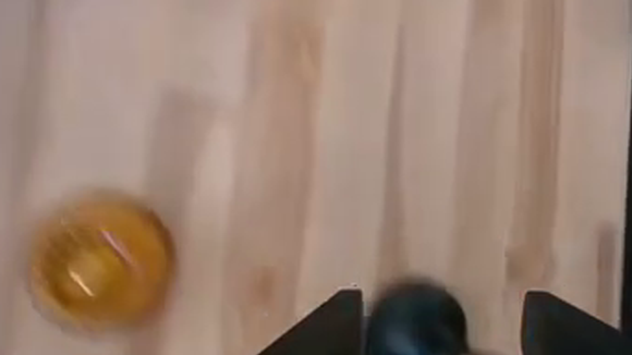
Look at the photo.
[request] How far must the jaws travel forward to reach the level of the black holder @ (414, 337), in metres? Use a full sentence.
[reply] Along the gripper's pointing direction, the black holder @ (414, 337) lies ahead of the fingertips by 0.20 metres.
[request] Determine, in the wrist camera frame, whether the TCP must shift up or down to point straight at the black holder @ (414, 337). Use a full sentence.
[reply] Judging by the wrist camera, the tool tip reaches alignment with the black holder @ (414, 337) by moving down.
